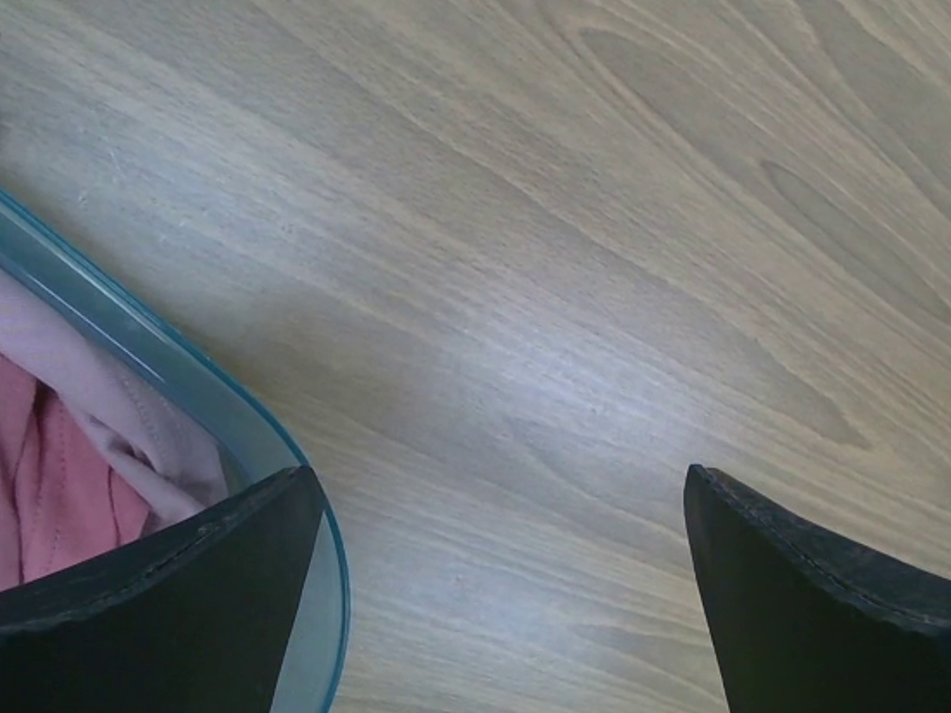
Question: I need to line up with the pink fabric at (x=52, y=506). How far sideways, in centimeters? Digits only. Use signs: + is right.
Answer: -11.4

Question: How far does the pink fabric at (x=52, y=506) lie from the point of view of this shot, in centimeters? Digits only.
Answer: 16.8

